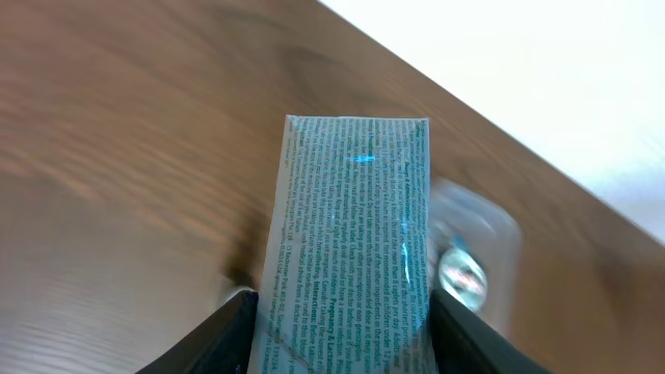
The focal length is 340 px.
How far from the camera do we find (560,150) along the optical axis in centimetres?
57.0

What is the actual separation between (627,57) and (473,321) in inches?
18.00

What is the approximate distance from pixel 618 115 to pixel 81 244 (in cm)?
65.7

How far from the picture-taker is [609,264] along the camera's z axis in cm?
66.0

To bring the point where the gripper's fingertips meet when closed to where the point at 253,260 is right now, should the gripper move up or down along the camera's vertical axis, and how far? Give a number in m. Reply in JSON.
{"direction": "down", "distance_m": 0.048}

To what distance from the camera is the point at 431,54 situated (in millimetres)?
475

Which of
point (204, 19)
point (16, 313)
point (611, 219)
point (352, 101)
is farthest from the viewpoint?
point (611, 219)

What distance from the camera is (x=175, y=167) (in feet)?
1.183

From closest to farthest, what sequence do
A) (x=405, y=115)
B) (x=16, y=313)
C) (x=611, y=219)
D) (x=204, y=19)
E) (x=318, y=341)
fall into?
(x=318, y=341), (x=16, y=313), (x=204, y=19), (x=405, y=115), (x=611, y=219)

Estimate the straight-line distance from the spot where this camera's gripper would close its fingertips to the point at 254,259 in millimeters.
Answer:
303

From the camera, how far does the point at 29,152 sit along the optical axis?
31.0 cm

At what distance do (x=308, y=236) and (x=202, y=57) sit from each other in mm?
377

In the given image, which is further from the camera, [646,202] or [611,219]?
[611,219]

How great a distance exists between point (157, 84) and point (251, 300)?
13.96 inches

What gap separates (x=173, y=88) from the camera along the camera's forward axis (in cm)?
37.2

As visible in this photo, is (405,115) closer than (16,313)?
No

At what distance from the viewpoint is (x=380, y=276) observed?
0.081m

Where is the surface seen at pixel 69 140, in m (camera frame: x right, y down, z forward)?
(-0.258, -0.045, 0.325)

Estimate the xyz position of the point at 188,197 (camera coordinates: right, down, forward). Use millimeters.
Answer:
(-157, 11, 362)

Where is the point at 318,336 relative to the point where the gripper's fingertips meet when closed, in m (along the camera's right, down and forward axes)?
(-0.003, 0.000, -0.019)

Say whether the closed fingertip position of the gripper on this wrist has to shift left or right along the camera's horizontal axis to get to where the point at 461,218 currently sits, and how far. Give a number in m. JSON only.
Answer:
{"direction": "right", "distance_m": 0.174}

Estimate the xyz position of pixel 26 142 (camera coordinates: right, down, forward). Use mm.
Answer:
(-287, -42, 311)

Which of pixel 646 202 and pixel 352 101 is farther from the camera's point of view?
pixel 646 202

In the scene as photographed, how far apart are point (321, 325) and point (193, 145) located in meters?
0.341

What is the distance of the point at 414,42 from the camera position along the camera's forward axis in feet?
1.519

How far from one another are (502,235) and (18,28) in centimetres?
62.9

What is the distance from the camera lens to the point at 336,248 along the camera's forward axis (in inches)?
3.28
